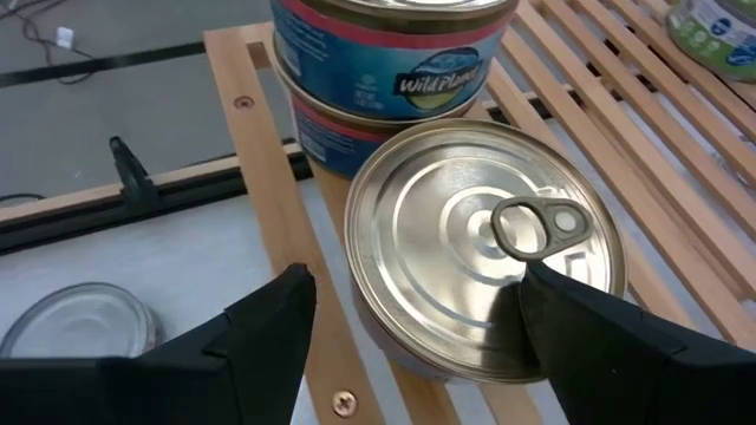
Input: Is it wrong to say the silver can seen at x=453, y=169 isn't to the left of the green-labelled can seen at x=710, y=24?
Output: yes
Input: If you sort the silver can seen at x=453, y=169 and the green-labelled can seen at x=710, y=24 by negative x ascending, which is at index 0, the silver can seen at x=453, y=169 or the green-labelled can seen at x=710, y=24?
Output: the green-labelled can
Input: Scrolling through this picture from its lower end, which of the silver can seen at x=453, y=169 or the green-labelled can seen at x=710, y=24 do you come across first?
Output: the silver can
Input: If y grows downward from the top of the photo, does the silver can seen at x=453, y=169 have a bigger y than the green-labelled can seen at x=710, y=24?
Output: yes
